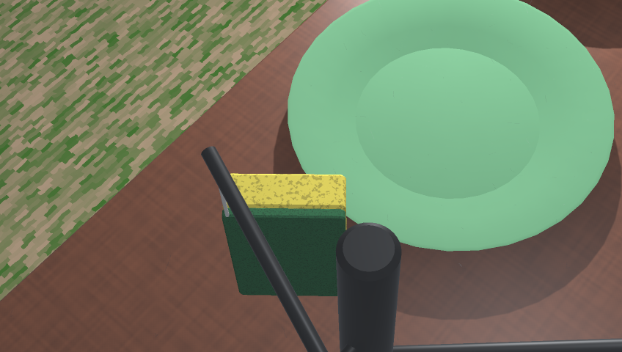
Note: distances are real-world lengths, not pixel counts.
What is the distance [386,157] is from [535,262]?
142 millimetres

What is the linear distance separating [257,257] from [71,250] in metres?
0.310

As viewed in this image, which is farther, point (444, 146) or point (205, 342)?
point (444, 146)

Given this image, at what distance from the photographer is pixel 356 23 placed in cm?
81.4

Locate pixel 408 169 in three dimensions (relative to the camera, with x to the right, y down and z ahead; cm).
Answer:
(7.7, -0.5, 75.3)

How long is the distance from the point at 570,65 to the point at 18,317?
478 mm

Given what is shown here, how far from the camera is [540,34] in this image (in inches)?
31.57

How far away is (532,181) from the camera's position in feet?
2.422

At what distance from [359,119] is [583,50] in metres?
0.193

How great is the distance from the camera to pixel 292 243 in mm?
564

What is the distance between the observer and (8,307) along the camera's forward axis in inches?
27.93

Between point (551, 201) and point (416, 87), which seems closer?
point (551, 201)

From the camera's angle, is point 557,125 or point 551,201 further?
point 557,125

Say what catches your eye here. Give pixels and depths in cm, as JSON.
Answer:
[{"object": "plate", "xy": [452, 119], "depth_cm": 77.6}]

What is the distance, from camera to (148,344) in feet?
2.263

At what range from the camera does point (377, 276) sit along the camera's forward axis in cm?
26.5

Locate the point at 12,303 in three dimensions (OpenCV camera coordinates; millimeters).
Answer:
(-223, 95, 711)

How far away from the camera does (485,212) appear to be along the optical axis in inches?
28.49
